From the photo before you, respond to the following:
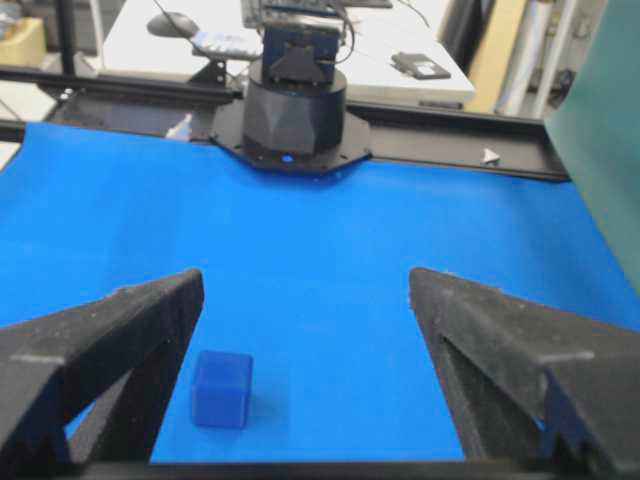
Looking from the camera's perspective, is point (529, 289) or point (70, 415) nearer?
point (70, 415)

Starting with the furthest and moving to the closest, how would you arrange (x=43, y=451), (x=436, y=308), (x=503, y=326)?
(x=436, y=308) → (x=503, y=326) → (x=43, y=451)

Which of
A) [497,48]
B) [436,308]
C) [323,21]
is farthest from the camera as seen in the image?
[497,48]

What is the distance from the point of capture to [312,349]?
52.4 cm

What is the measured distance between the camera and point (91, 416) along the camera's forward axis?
0.399 ft

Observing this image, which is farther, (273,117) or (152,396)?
(273,117)

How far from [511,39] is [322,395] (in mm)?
2001

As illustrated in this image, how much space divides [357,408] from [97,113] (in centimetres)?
55.8

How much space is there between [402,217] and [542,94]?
5.403 ft

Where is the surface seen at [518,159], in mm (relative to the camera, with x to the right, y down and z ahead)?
(261, -113, 832)

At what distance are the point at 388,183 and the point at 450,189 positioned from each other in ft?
0.239

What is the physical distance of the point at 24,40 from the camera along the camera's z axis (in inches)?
110.39

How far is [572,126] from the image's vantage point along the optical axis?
0.840 meters

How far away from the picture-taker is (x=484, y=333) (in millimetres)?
112

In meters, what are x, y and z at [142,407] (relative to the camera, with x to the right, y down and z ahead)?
(-0.033, 0.030, 0.123)

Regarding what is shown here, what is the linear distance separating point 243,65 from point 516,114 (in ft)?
5.011

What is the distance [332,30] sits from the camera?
28.26 inches

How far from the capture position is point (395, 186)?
750 millimetres

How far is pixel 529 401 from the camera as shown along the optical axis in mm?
98

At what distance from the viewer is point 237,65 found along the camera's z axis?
110.7 cm

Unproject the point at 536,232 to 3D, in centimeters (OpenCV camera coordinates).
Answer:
(23.9, -1.7, 70.0)

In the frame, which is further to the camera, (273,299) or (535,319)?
(273,299)

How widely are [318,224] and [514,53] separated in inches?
74.04
